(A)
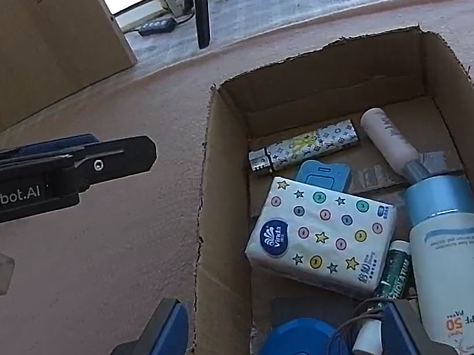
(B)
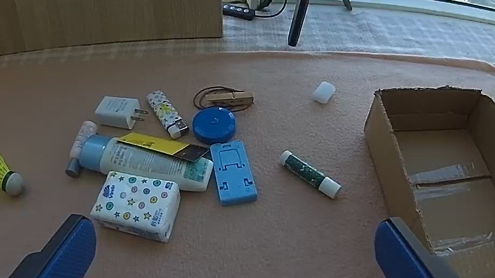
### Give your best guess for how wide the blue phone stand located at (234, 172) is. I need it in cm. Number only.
3.8

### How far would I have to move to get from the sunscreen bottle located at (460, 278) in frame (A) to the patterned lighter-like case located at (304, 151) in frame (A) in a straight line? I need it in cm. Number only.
14.7

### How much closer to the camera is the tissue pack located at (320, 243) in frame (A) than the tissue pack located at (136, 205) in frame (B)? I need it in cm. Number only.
7.2

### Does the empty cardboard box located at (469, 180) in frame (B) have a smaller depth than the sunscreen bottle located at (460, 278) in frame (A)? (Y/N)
N

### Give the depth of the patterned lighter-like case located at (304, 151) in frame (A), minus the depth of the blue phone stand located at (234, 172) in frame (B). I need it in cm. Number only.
-5.1

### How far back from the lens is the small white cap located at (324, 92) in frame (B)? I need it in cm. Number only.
41.5

